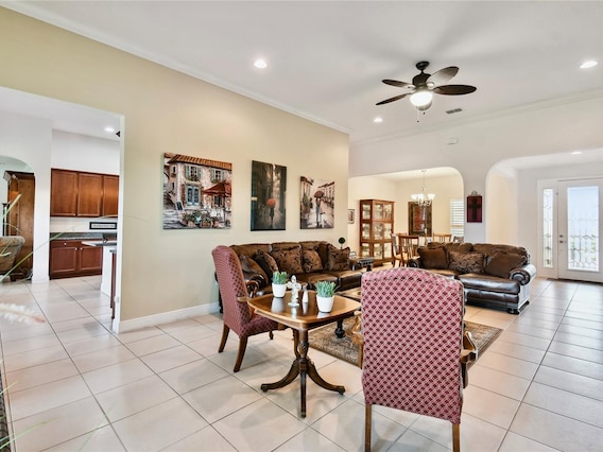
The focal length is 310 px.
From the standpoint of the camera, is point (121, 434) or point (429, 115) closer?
point (121, 434)

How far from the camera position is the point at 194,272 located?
4.48 meters

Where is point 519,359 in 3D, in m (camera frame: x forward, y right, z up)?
(3.26, 2.25, -1.37)

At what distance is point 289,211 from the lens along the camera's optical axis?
18.9 ft

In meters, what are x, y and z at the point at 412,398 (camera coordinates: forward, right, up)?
(1.88, 0.66, -1.03)

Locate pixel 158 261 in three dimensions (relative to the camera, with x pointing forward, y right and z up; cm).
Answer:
(412, -190, -47)

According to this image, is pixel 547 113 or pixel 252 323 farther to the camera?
pixel 547 113

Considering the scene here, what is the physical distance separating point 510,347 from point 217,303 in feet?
12.5

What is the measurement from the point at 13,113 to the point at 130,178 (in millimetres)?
3825

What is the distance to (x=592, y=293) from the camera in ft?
20.3

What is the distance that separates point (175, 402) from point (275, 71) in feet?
13.4

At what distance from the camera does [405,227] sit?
1145 cm

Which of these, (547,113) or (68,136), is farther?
(68,136)

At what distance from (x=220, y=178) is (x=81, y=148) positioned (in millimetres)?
4519

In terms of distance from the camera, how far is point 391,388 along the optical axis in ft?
6.28

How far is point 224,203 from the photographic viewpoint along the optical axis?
15.6 ft

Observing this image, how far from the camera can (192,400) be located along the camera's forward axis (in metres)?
2.42

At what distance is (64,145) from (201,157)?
14.5 ft

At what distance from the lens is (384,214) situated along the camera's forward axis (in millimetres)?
10512

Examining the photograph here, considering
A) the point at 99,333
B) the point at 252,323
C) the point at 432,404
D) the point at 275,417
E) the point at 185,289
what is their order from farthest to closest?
the point at 185,289 > the point at 99,333 > the point at 252,323 > the point at 275,417 > the point at 432,404

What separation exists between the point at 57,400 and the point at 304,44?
420cm

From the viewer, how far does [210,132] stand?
4629mm

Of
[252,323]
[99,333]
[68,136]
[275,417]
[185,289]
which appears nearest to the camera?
[275,417]
